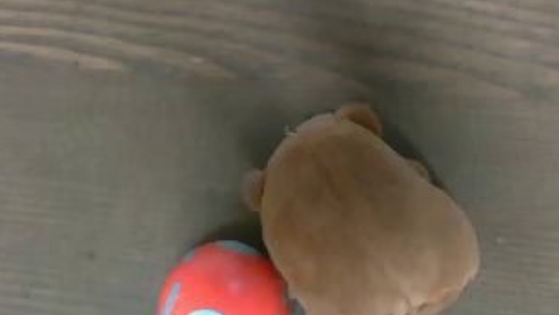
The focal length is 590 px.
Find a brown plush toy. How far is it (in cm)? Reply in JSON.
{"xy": [370, 241], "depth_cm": 22.8}
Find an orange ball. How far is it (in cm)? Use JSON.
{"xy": [224, 314], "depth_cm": 24.5}
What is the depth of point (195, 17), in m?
0.336
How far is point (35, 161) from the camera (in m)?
0.312
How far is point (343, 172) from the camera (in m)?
0.236
